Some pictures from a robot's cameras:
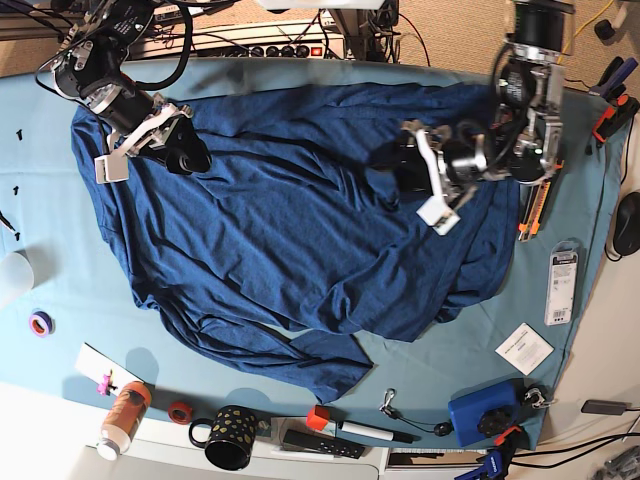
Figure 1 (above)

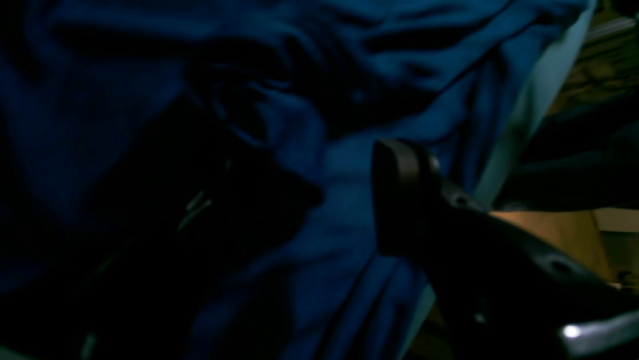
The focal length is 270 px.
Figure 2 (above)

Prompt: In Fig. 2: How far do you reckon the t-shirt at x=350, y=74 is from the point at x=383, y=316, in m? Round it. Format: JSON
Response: {"result_m": 0.13}

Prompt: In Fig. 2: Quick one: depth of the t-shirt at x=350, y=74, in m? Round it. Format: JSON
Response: {"result_m": 0.15}

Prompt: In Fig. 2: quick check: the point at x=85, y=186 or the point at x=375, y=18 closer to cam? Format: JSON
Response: {"result": "point at x=85, y=186"}

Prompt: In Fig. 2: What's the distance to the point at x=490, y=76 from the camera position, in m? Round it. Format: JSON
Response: {"result_m": 0.22}

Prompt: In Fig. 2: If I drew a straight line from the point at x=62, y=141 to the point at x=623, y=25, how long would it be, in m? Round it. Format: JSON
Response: {"result_m": 0.91}

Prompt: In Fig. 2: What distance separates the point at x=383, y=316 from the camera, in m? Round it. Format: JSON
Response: {"result_m": 0.15}

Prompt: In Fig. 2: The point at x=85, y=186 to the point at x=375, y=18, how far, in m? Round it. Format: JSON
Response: {"result_m": 0.17}

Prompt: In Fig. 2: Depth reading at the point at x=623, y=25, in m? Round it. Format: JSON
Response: {"result_m": 0.55}

